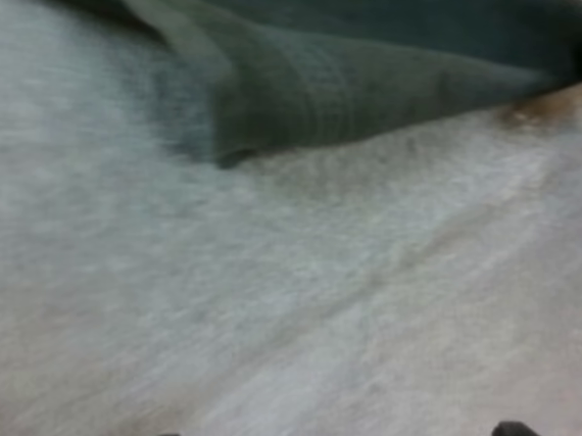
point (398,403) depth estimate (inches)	10.8
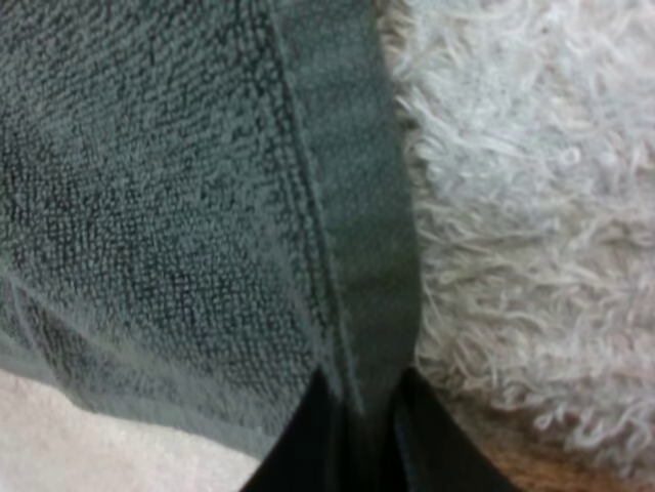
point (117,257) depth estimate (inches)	5.8
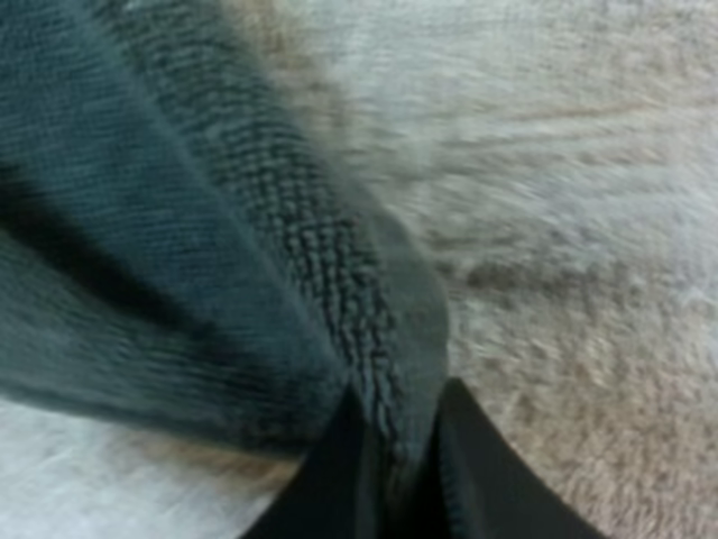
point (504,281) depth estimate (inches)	5.2
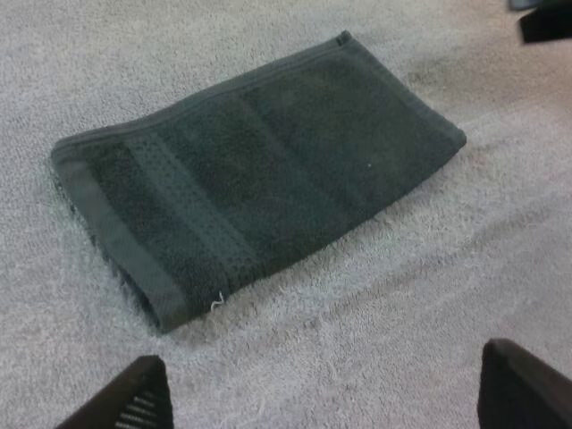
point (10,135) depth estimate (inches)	12.0
